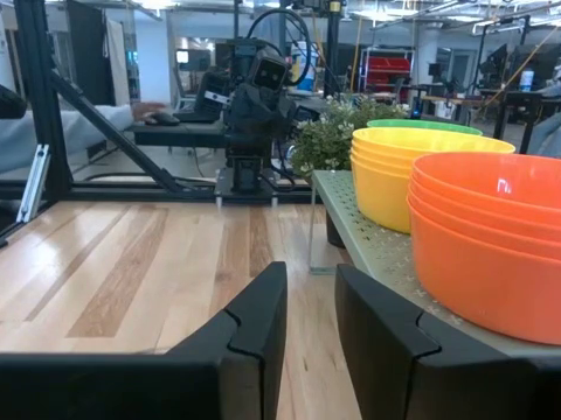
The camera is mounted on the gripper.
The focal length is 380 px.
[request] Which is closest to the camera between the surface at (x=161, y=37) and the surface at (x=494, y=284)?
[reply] the surface at (x=494, y=284)
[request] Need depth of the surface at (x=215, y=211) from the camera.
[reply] 70.2 cm
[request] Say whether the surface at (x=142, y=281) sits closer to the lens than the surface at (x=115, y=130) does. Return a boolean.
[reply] true
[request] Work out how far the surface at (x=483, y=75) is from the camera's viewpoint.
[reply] 405.0 cm
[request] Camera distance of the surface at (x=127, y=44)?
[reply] 375.7 cm
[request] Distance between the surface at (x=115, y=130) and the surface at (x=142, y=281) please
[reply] 36.9 cm
